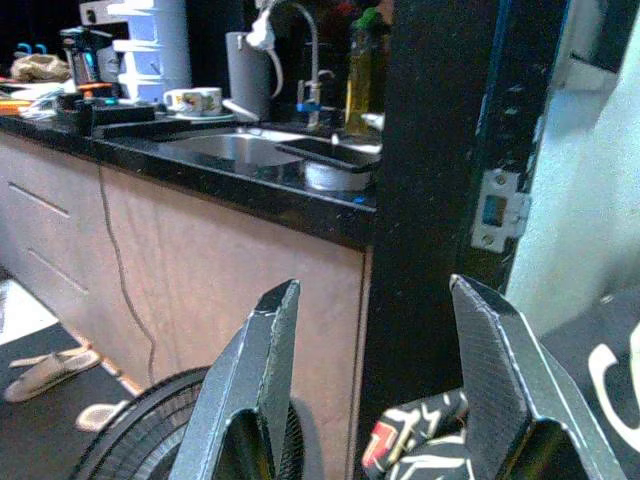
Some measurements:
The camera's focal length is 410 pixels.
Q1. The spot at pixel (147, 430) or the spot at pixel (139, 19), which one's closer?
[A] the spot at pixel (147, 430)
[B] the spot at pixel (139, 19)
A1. A

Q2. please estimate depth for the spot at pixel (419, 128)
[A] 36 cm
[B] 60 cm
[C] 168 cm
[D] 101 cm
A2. A

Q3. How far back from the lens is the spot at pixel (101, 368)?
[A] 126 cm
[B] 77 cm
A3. A

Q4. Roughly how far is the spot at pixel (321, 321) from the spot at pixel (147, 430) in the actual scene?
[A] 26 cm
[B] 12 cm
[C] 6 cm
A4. A

